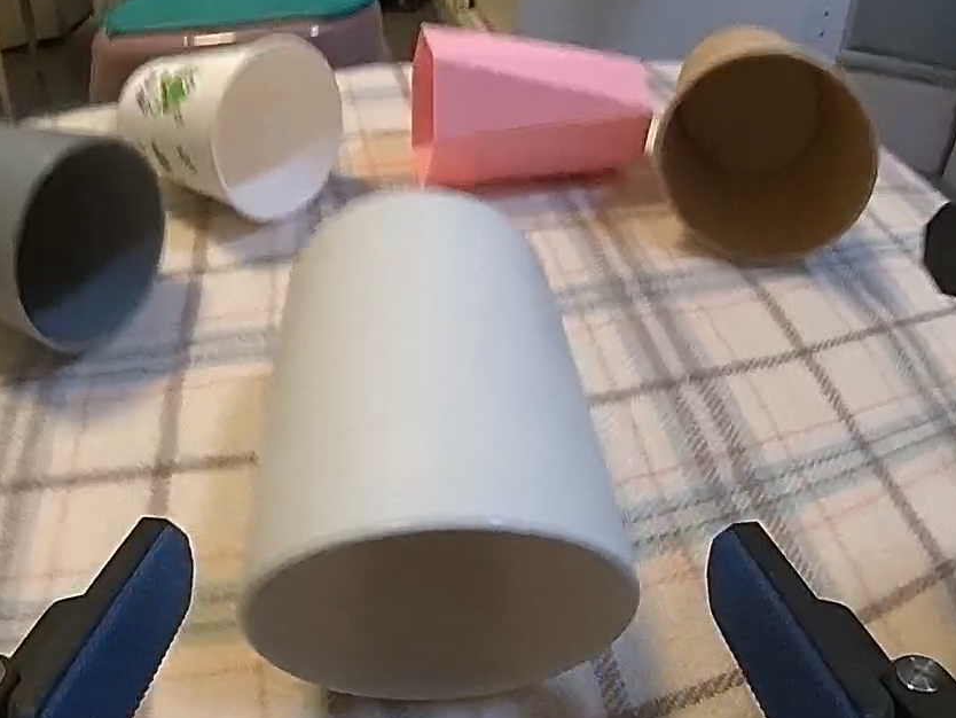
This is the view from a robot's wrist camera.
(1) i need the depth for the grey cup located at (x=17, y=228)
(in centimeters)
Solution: about 17.2cm
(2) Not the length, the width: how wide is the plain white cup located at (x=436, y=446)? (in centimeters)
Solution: about 5.9cm
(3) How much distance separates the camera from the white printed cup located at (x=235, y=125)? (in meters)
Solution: about 0.241m
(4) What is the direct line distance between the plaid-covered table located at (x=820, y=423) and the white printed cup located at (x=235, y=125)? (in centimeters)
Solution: about 22.4cm
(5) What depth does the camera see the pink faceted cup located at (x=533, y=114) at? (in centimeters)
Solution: about 26.8cm
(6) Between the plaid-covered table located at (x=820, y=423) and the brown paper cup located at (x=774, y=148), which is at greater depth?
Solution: the brown paper cup
